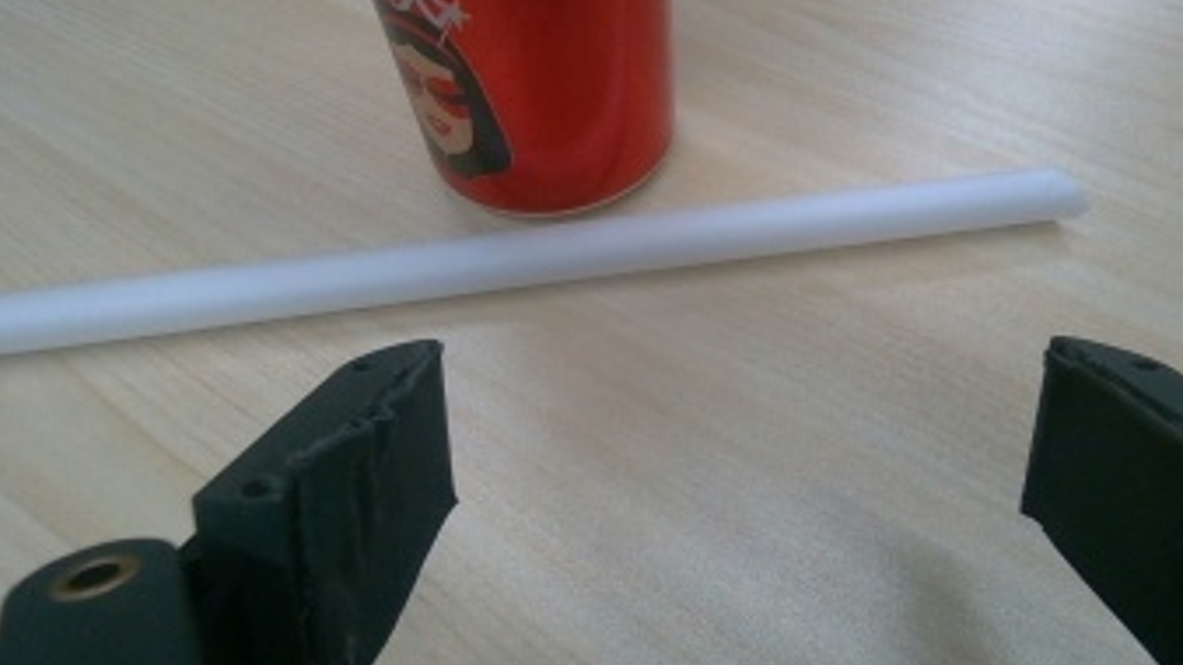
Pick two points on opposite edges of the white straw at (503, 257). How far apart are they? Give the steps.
Real span: about 1.2 cm
Edge pixels: (500, 233), (507, 289)
Apparent span = sqrt((507 - 500)^2 + (289 - 233)^2) = 56 px
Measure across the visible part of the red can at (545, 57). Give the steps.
Real span: about 5.1 cm
Edge pixels: (397, 57), (666, 57)
Apparent span = 666 - 397 = 269 px
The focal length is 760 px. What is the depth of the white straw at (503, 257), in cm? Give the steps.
Distance = focal length * real span / apparent span = 760 * 1.2 / 56 = 16.3 cm
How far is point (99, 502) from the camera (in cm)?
13.2
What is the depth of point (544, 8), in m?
0.127
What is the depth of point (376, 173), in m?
0.177
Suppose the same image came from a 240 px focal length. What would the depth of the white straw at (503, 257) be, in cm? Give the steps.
Distance = focal length * real span / apparent span = 240 * 1.2 / 56 = 5.1 cm
